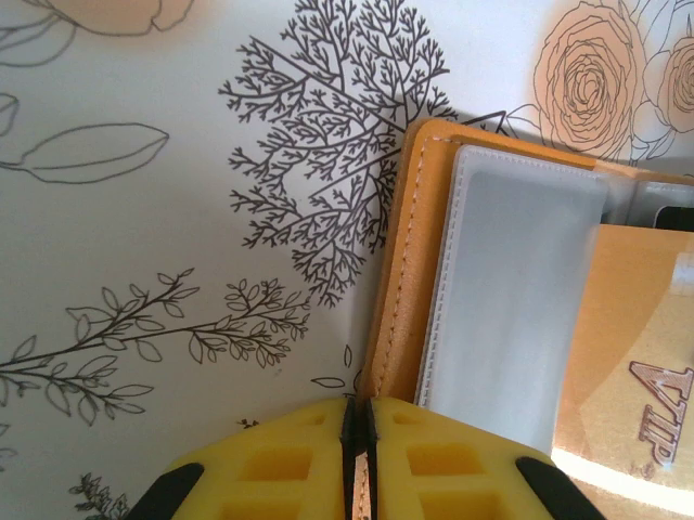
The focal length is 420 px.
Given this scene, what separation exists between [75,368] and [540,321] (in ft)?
0.322

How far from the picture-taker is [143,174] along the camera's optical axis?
0.068m

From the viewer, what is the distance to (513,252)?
3.72 inches

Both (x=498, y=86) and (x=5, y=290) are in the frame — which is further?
(x=498, y=86)

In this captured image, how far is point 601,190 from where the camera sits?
0.103 meters

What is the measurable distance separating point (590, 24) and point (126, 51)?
103 mm

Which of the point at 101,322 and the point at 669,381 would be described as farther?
the point at 669,381

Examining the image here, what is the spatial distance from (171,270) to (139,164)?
0.018 metres

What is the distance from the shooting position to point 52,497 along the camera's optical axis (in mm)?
72

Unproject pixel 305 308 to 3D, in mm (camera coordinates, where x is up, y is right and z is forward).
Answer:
(-10, -9, 85)

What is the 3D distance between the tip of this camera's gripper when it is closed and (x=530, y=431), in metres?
0.049

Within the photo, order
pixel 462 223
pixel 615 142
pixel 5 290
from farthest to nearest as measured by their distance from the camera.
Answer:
1. pixel 615 142
2. pixel 462 223
3. pixel 5 290

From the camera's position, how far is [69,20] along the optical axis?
61 millimetres

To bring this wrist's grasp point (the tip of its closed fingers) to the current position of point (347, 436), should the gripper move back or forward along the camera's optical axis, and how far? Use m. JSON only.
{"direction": "back", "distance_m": 0.022}

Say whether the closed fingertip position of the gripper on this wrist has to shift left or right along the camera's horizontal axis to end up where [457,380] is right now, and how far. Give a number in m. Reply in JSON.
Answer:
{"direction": "right", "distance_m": 0.022}

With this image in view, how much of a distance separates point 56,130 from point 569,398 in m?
0.128

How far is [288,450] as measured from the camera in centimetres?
7.1

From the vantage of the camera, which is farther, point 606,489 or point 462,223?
point 606,489

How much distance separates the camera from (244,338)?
0.081 metres

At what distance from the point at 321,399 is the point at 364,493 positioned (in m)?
0.024

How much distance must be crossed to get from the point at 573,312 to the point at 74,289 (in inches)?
4.31

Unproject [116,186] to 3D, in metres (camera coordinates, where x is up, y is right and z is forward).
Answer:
(0.012, -0.038, 0.067)

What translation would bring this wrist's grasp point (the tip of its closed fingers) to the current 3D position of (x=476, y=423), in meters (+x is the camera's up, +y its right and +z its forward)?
(-0.005, 0.028, 0.007)

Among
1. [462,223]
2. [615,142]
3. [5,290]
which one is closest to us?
[5,290]

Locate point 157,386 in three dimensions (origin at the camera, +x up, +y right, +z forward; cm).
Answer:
(-2.3, -3.5, 7.6)

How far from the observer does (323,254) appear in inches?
3.31

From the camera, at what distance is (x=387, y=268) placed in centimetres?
8.8
